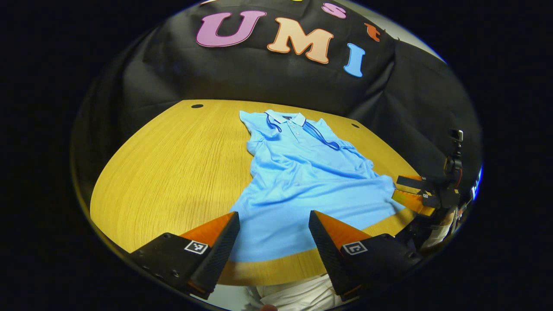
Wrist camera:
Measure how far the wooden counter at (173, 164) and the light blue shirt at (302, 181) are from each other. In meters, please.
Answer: 0.245
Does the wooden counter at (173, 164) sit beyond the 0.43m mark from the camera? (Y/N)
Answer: N
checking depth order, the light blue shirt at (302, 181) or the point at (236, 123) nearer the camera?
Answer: light blue shirt at (302, 181)
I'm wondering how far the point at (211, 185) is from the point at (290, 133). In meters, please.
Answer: 0.292
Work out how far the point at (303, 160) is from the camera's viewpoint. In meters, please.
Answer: 0.274
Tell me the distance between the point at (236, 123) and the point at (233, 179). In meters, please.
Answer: 0.251
